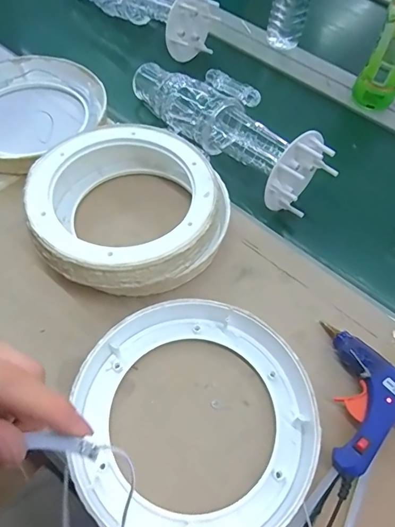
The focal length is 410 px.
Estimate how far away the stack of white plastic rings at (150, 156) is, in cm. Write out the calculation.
Endpoints: (24, 208), (230, 208)
Physical span ≈ 23.6 cm
Span in the image = 230 - 24 = 206 px
Distance = focal length · physical span / span in the image = 410 · 23.6 / 206 = 47.0 cm
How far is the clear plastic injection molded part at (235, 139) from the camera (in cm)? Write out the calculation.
Endpoints: (133, 76), (304, 214)
Physical span ≈ 29.8 cm
Span in the image = √((304 - 133)² + (214 - 76)²) = 220 px
Distance = focal length · physical span / span in the image = 410 · 29.8 / 220 = 55.5 cm
